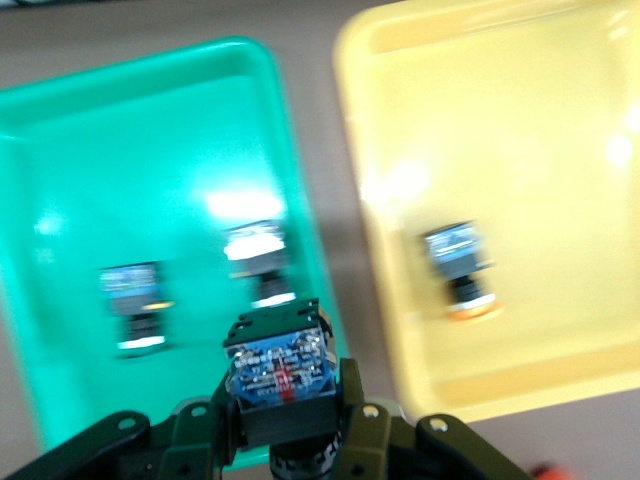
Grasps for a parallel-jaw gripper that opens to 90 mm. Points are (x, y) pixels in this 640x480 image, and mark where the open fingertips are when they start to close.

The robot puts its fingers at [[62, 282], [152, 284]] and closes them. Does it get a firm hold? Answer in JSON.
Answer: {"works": false, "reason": "finger_hits_object"}

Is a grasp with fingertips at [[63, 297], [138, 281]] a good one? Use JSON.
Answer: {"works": false, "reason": "finger_hits_object"}

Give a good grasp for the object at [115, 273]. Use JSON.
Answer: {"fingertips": [[100, 300], [190, 296]]}

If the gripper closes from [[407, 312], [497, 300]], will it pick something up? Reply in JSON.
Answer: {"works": false, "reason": "misses"}

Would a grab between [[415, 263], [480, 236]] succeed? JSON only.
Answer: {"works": true}

